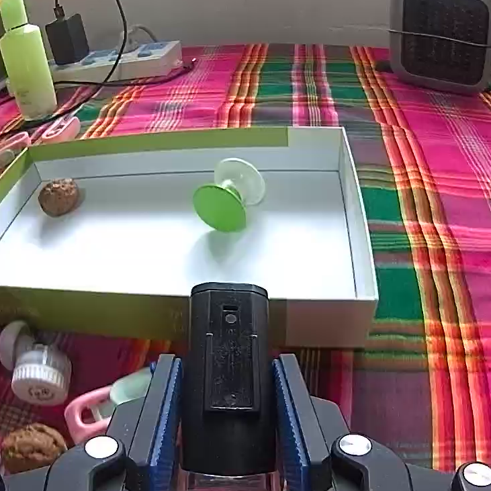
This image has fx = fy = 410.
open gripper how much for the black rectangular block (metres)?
0.024
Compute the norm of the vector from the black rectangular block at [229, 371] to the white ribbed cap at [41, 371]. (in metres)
0.098
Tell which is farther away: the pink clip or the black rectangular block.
pink clip
